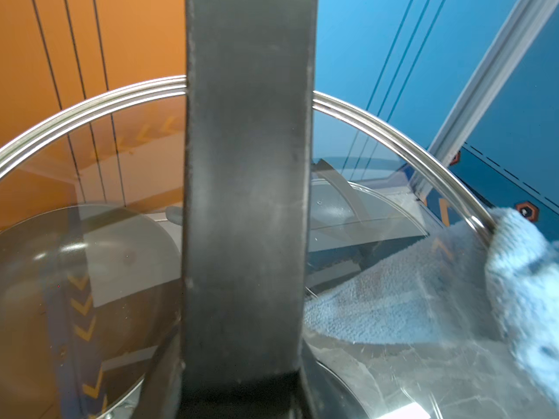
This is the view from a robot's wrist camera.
Depth check: which is nearer the camera, the spot at (x=230, y=42) or the spot at (x=61, y=213)?
spot at (x=230, y=42)
Depth check: which is nearer the camera, the spot at (x=61, y=59) or the spot at (x=226, y=261)?
spot at (x=226, y=261)
Depth check: which is nearer the camera, the spot at (x=306, y=100) or the spot at (x=170, y=48)?
spot at (x=306, y=100)
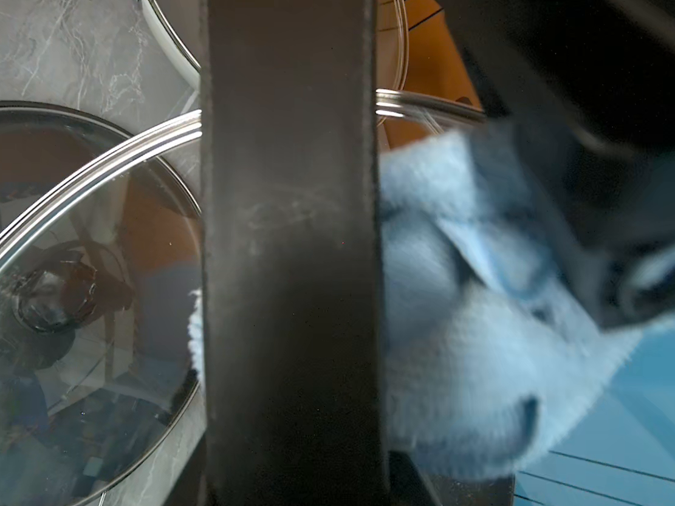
Depth check: which is nearer the camera, the cloth at (x=456, y=332) or the spot at (x=154, y=68)?
cloth at (x=456, y=332)
Depth check: which is nearer the camera, the spot at (x=100, y=3) or the spot at (x=268, y=183)?
spot at (x=268, y=183)
